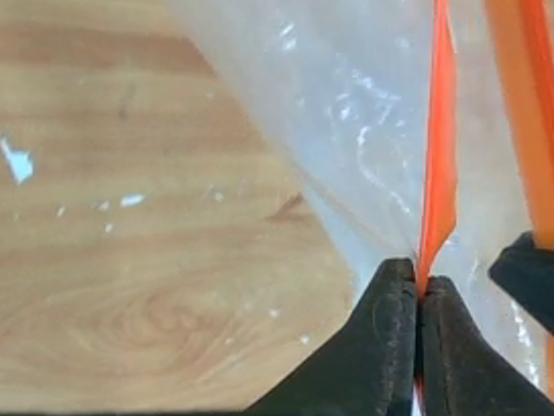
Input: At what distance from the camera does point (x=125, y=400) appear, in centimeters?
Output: 29.2 cm.
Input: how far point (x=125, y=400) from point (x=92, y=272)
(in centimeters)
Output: 4.7 cm.
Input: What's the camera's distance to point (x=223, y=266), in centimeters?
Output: 32.3 cm.
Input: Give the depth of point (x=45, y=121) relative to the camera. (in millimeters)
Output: 279 mm.
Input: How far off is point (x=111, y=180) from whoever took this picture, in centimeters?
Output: 29.3 cm.
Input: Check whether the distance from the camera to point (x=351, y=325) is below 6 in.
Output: Yes.
